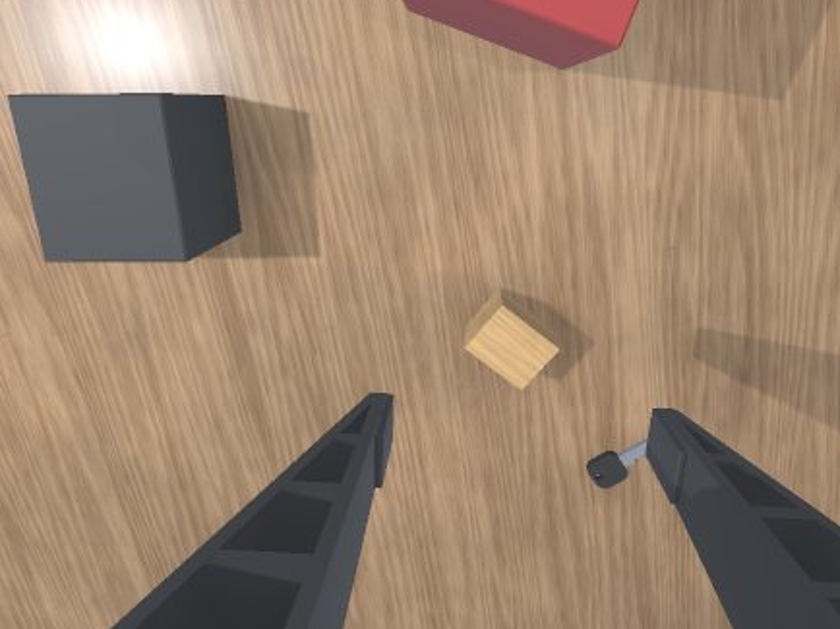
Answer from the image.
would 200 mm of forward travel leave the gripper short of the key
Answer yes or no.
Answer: no
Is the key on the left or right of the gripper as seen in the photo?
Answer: right
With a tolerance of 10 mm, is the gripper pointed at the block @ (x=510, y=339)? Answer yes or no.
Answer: no
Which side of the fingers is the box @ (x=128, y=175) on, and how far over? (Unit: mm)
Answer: 137 mm left
